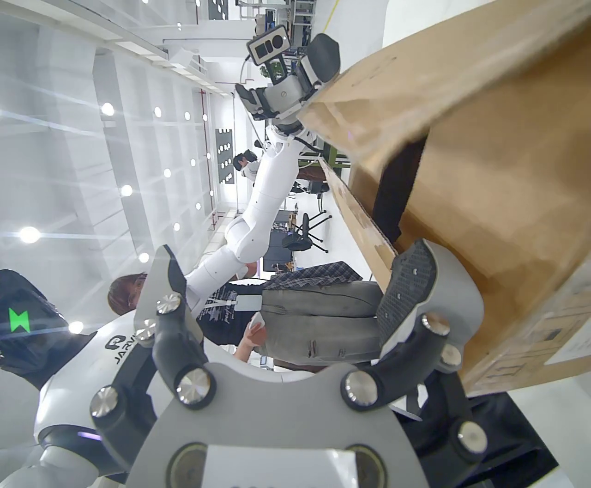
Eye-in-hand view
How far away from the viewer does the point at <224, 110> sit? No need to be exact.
Looks like 6.5m.
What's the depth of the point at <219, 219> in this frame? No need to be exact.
Estimated at 6.9m.
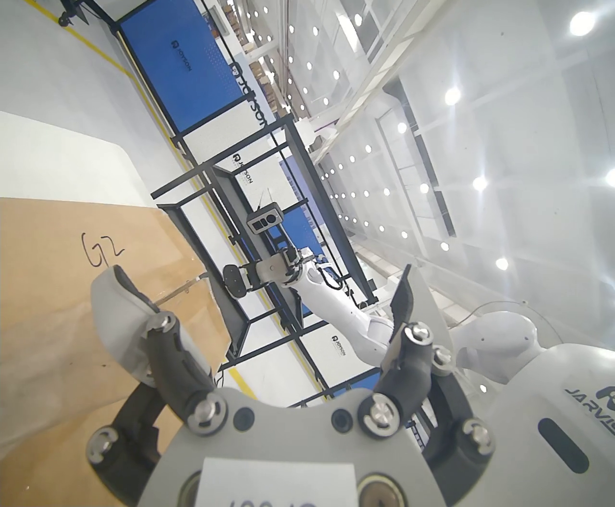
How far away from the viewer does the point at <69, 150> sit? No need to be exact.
Looks like 0.4m.
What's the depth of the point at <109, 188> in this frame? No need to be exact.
Estimated at 0.5m.
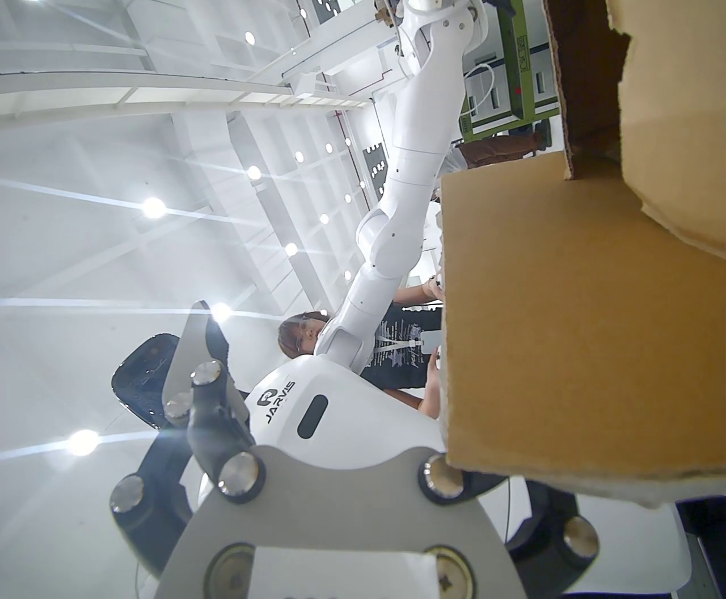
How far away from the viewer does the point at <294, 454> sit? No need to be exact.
Looks like 0.3m.
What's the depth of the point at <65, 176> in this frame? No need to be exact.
Estimated at 2.5m.
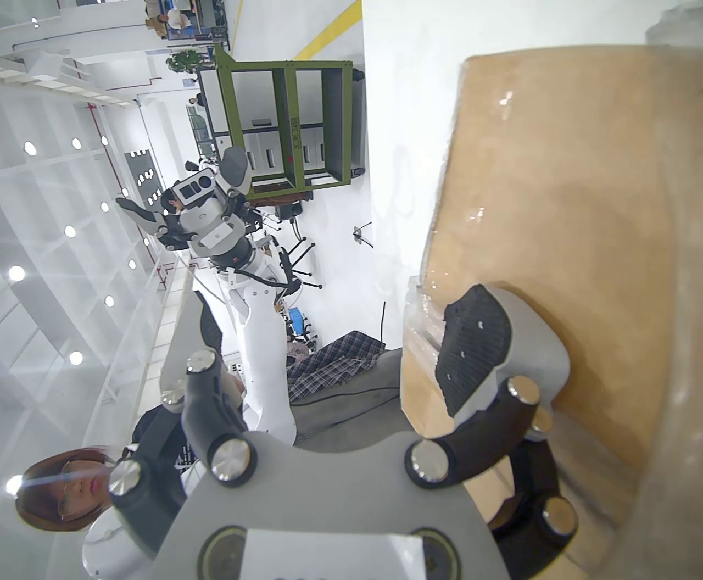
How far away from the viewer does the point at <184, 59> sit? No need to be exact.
Looks like 4.7m.
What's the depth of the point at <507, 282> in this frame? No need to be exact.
Estimated at 0.1m.
